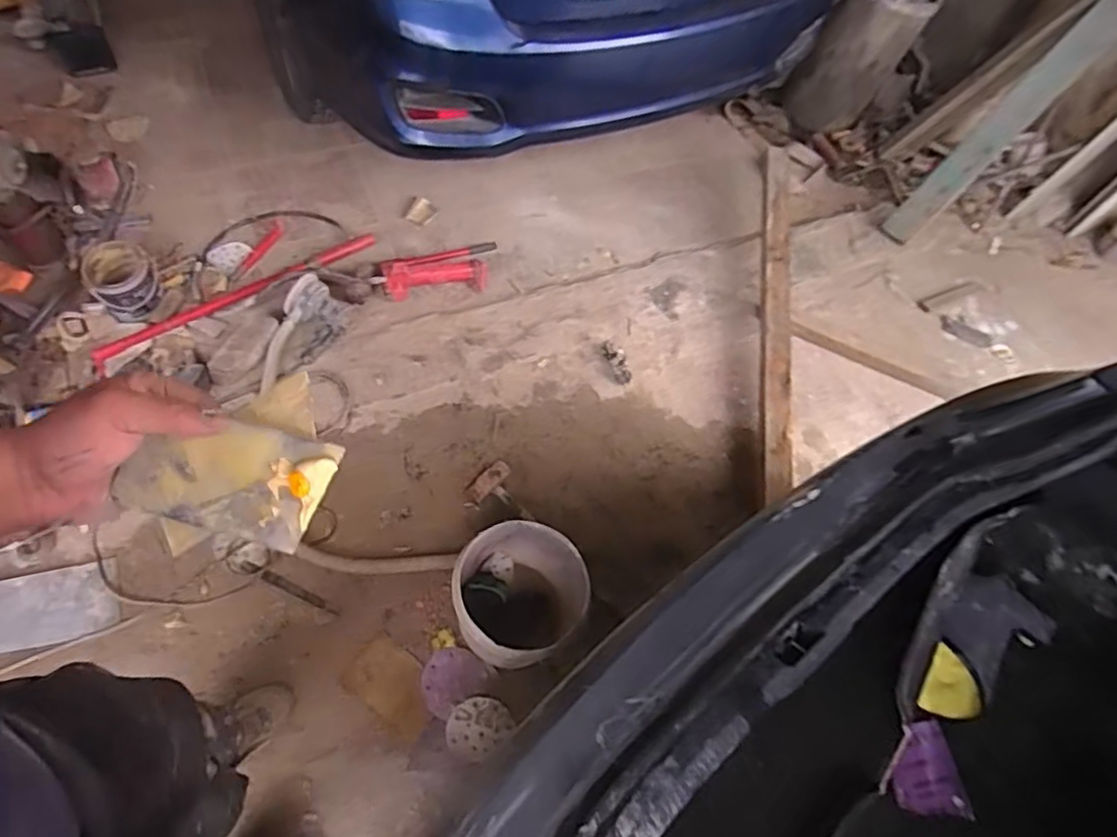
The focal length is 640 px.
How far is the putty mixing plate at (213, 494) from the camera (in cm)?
41.9
